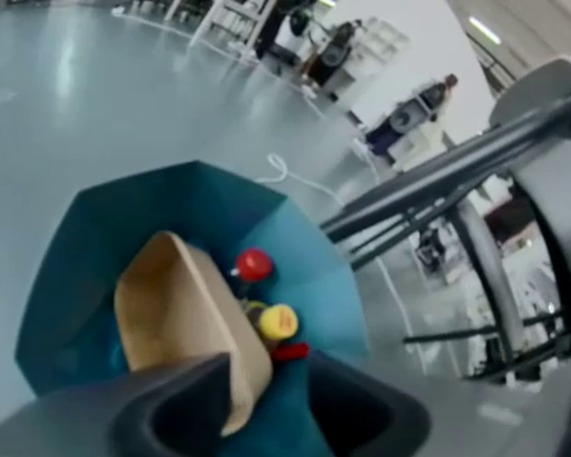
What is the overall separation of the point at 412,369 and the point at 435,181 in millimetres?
803

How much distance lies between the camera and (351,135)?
7.958 feet

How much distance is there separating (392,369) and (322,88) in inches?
173.50

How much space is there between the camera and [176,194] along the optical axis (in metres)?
0.159

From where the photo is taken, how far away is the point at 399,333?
73.2cm

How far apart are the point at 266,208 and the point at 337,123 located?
2522 millimetres

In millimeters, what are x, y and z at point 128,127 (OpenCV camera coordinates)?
(-426, -296, 462)

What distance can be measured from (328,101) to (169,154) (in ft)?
11.398

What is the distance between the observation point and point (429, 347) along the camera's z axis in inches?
33.00

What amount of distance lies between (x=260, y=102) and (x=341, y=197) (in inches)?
29.70

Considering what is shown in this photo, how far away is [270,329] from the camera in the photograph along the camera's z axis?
173 mm

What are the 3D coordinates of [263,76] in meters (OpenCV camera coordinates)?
(-0.173, -1.387, 1.677)

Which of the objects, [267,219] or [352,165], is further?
[352,165]

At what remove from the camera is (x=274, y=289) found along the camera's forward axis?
237 mm

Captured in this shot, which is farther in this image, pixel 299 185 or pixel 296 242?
pixel 299 185

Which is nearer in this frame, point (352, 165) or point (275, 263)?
point (275, 263)

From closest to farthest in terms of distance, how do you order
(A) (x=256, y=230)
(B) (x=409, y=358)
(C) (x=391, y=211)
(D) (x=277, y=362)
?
1. (D) (x=277, y=362)
2. (A) (x=256, y=230)
3. (C) (x=391, y=211)
4. (B) (x=409, y=358)

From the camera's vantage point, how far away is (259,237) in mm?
228

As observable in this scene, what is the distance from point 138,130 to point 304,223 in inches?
22.87

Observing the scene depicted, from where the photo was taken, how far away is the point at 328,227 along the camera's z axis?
0.350m

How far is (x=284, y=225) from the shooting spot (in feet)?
0.686

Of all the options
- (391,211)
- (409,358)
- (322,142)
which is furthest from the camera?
(322,142)

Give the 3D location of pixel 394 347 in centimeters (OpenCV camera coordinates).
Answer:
(42.0, 43.6, 66.3)
